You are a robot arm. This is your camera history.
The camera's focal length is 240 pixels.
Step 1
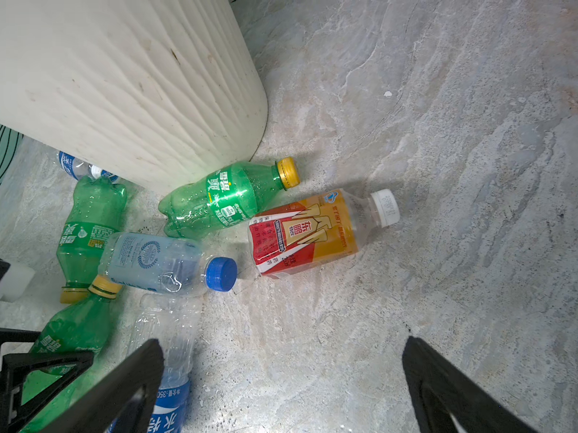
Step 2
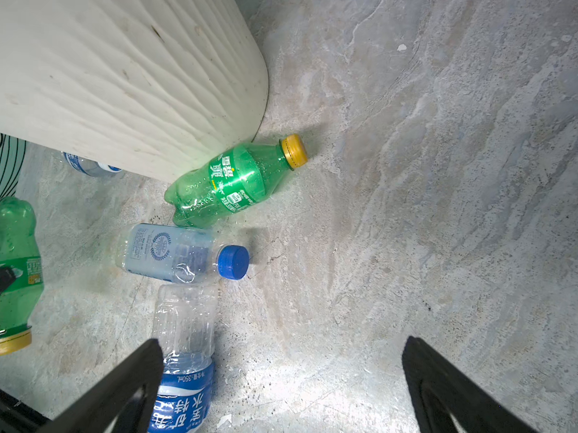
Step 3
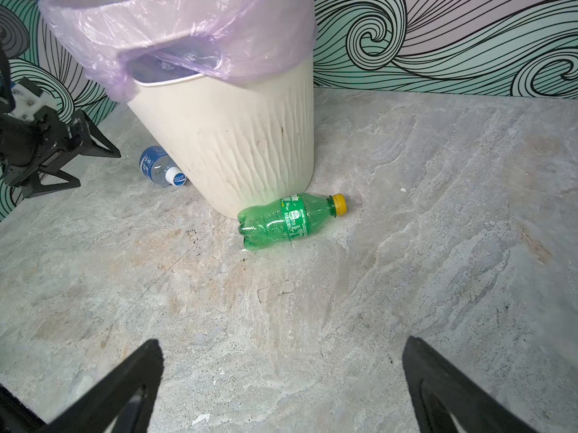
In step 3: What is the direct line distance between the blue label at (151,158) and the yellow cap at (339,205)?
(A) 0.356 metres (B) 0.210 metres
A
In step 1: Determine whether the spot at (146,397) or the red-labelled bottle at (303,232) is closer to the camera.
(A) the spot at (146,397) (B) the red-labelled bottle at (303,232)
A
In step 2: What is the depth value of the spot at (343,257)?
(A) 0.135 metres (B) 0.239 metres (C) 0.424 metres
B
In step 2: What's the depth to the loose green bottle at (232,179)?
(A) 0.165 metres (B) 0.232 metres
B
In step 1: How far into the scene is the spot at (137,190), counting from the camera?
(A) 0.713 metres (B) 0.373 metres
B
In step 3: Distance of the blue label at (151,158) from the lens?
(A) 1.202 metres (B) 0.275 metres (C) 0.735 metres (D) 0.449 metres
D
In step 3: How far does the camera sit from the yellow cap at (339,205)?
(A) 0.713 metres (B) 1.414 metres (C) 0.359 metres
C
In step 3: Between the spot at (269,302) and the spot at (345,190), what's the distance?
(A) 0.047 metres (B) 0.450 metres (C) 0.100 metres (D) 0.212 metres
D
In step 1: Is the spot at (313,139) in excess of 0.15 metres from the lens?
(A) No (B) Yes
B
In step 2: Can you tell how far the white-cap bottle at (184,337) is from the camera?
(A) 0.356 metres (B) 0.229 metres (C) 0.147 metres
B
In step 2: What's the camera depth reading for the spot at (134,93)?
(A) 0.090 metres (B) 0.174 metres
B
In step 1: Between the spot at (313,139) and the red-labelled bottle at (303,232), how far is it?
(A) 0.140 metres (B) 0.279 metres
A
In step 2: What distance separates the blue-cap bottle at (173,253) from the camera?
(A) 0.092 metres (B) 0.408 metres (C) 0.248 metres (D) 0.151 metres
C
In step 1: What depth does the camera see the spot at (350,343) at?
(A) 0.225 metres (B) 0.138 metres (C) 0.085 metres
A
